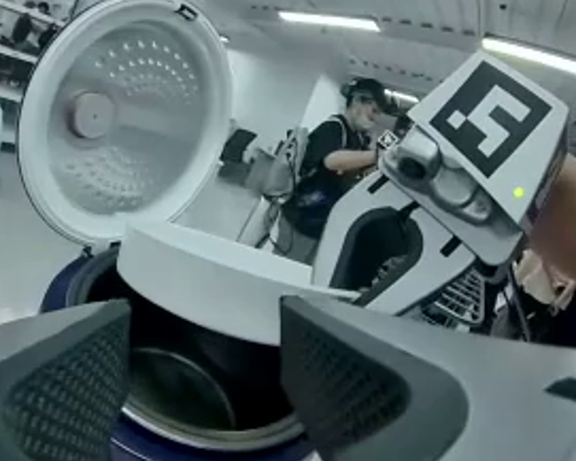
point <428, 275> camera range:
20.3 cm
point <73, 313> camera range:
7.7 cm
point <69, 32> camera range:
16.7 cm
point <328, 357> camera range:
8.4 cm
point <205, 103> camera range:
36.4 cm
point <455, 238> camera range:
20.1 cm
